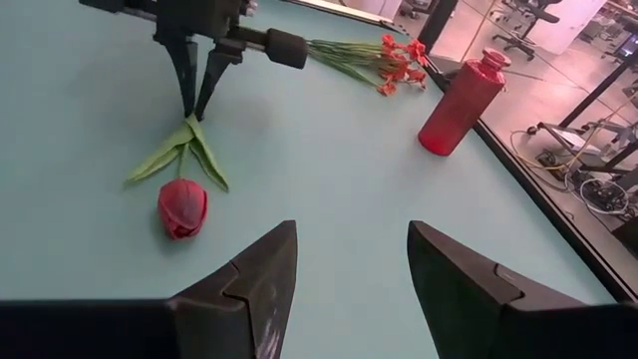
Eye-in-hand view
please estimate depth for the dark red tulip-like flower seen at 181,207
Close to 0.219 metres.

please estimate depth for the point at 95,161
Close to 0.257 metres.

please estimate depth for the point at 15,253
Close to 0.194 metres.

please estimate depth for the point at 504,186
Close to 0.429 metres.

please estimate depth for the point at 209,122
Close to 0.332 metres.

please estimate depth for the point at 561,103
Close to 3.491 metres.

